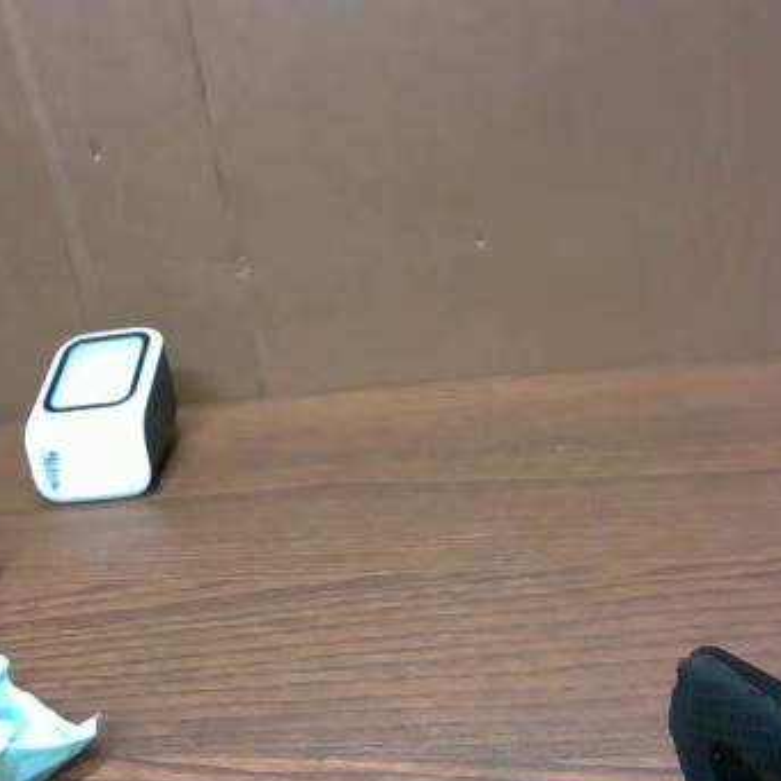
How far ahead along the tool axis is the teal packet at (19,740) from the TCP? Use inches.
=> About 5.7 in.
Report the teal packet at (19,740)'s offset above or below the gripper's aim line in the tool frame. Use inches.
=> 6.9 in down.
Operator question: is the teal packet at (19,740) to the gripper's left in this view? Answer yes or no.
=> Yes.
